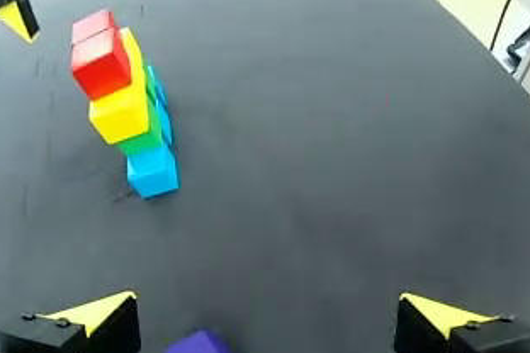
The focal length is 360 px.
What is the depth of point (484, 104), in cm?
28.0
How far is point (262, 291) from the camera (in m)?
0.226
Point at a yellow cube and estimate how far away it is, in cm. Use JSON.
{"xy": [119, 114], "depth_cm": 20.9}
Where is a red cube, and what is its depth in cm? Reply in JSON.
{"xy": [101, 60], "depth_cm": 18.9}
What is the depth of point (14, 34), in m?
0.471
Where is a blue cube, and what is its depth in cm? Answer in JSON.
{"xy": [153, 170], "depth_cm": 25.1}
